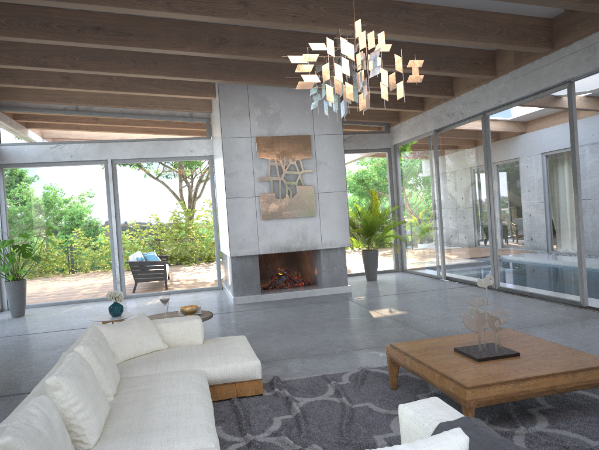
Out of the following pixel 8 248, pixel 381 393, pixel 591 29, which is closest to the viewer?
pixel 381 393

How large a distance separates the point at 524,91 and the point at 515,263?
8.00ft

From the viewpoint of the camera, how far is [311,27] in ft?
18.5

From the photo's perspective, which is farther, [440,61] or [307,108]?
[307,108]

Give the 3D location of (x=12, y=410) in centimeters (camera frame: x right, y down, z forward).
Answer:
(-221, 143, 400)

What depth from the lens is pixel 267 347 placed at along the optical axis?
5.40 metres

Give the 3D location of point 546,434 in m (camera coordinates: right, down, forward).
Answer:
(1.39, 1.18, 2.92)

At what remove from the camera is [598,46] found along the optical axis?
18.6 ft

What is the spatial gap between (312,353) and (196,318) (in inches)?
48.3

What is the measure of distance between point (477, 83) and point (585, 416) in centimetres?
587

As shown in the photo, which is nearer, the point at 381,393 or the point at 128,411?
the point at 128,411

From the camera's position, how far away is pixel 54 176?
975 cm

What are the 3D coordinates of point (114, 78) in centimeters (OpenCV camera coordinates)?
(-299, -237, 840)

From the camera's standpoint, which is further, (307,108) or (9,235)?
(9,235)

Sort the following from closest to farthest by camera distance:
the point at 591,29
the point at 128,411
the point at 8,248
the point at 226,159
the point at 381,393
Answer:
the point at 128,411 → the point at 381,393 → the point at 591,29 → the point at 226,159 → the point at 8,248

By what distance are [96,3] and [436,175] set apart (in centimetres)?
642

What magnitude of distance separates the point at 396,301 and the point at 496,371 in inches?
181

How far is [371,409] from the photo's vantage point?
11.5ft

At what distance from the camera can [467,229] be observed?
28.8ft

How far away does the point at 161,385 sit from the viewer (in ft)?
10.9

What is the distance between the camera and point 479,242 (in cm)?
844

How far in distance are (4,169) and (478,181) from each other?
8.42 m

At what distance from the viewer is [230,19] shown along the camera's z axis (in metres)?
5.42
